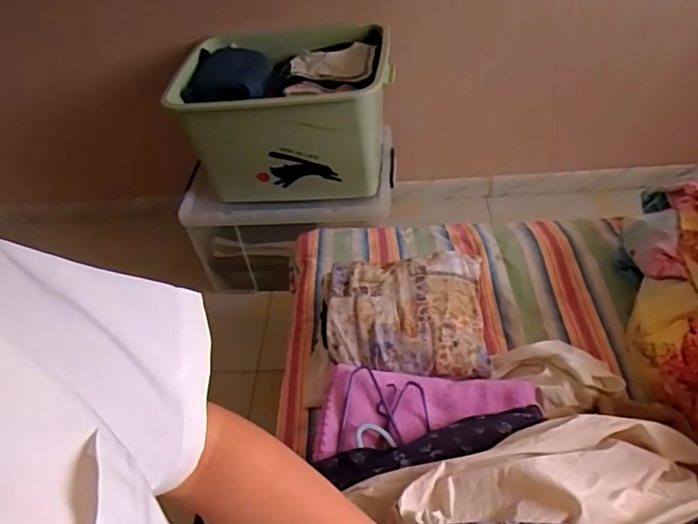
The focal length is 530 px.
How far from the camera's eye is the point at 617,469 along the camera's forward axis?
2.212 ft

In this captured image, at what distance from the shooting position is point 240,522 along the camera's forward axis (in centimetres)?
38.7

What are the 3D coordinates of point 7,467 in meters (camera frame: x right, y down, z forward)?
(-0.126, 0.076, 0.194)

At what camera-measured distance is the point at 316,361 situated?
3.217ft

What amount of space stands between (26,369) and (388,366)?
0.712 m

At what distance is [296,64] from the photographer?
1.612m

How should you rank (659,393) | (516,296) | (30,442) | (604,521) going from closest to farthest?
(30,442) → (604,521) → (659,393) → (516,296)

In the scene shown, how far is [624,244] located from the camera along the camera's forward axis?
1.039 metres

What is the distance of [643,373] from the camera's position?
2.889 ft

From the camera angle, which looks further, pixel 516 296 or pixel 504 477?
pixel 516 296

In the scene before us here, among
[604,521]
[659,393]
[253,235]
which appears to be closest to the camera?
[604,521]

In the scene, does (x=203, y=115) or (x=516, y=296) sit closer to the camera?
(x=516, y=296)

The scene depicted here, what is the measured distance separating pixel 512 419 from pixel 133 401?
587 millimetres

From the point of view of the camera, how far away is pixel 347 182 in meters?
1.521

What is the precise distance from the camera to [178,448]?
1.109 feet

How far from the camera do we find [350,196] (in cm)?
155.0

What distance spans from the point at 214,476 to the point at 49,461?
19.0 centimetres

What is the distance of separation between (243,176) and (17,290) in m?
1.321

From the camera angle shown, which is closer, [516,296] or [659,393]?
[659,393]

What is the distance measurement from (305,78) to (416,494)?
1.212 m

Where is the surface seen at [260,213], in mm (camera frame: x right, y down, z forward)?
(-262, -144, 1567)

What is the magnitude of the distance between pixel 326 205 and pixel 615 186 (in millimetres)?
1119

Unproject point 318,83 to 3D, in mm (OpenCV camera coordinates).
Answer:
(-90, -518, 1531)
